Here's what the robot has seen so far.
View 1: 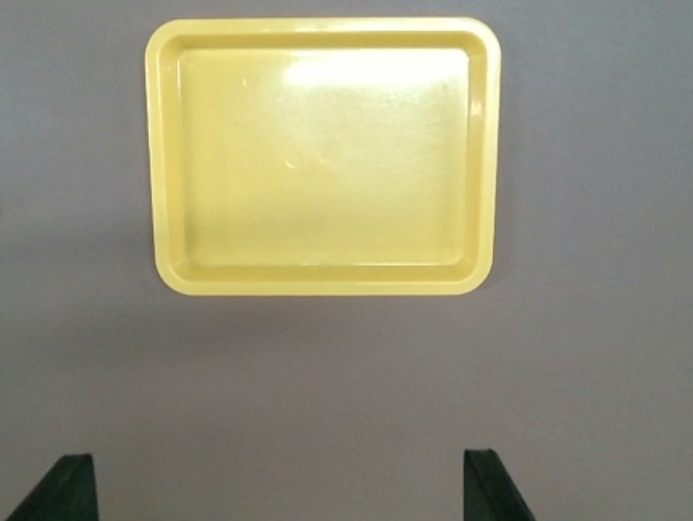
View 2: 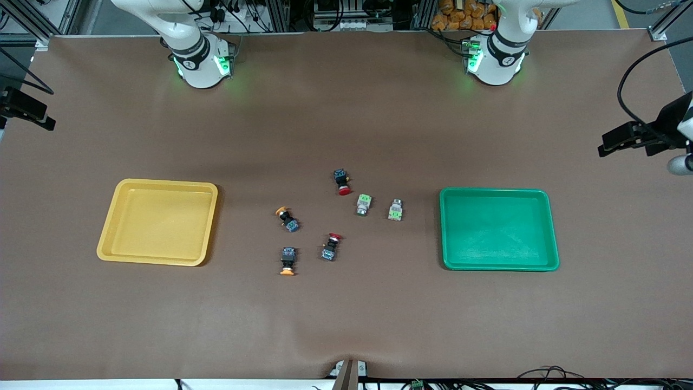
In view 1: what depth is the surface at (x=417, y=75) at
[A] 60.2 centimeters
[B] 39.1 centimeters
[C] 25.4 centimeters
A
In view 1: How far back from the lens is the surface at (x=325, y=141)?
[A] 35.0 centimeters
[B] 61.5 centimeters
B
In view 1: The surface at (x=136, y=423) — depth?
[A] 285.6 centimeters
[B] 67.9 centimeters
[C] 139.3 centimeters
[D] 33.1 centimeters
B
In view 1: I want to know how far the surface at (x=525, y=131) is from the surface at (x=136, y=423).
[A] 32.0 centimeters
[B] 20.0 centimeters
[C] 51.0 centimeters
C
